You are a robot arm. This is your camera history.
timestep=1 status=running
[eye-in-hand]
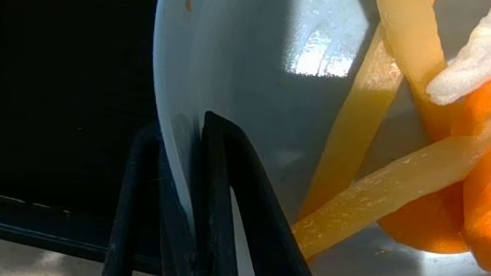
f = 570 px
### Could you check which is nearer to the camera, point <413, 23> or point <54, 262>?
Point <413, 23>

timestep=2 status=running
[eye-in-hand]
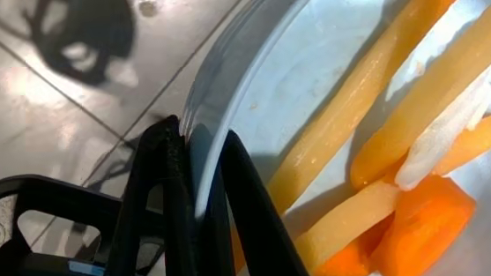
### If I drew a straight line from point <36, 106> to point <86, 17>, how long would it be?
12.3 centimeters

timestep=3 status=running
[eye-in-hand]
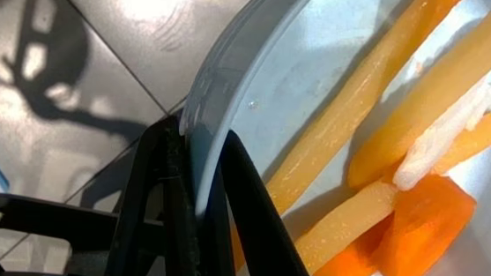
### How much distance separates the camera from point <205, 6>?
70.8 centimeters

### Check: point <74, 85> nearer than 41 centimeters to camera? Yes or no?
No

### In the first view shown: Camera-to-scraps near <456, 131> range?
13.8 centimeters

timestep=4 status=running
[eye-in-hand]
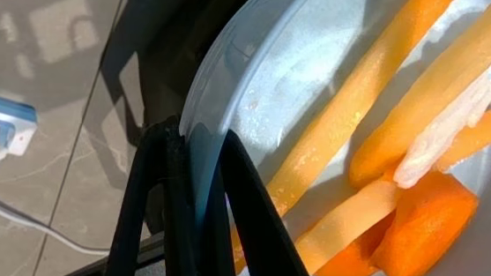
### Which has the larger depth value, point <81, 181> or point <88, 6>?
Point <81, 181>

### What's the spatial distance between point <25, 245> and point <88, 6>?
38.2 centimeters

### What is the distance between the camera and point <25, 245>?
80.3 centimeters

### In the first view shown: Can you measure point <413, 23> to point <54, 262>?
12.0 centimeters

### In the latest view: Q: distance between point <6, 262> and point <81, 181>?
18.6 centimeters

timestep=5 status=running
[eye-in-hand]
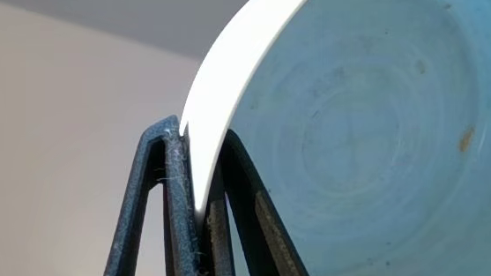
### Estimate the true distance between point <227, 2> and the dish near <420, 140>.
10.7 centimeters

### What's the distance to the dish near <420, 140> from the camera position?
17.9 centimeters

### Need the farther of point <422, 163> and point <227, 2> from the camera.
Point <227, 2>

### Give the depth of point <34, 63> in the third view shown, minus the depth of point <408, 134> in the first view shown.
51.4 centimeters

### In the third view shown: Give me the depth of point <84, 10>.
66.3 centimeters

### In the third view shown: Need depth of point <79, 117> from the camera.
69.1 centimeters

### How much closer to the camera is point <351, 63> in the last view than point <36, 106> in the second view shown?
50.2 centimeters

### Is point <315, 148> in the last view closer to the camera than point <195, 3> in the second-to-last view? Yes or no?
Yes

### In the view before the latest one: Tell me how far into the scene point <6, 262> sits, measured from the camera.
80.9 centimeters

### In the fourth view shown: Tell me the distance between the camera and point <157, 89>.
60.2 centimeters

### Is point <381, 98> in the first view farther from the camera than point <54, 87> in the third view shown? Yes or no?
No

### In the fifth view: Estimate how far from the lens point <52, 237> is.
15.4 centimeters

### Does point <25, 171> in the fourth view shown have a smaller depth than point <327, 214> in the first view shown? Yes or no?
No

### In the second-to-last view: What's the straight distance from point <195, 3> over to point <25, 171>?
30.7 centimeters

